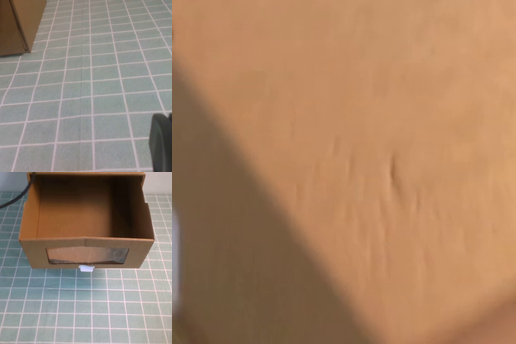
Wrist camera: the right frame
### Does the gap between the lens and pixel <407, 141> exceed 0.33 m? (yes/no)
no

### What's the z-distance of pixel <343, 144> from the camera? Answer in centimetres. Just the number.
26.0

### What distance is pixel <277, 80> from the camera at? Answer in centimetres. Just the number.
27.7

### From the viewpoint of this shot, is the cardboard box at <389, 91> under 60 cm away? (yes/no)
yes

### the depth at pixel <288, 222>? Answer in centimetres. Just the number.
23.7

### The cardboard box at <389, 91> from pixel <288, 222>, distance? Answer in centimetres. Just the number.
7.2

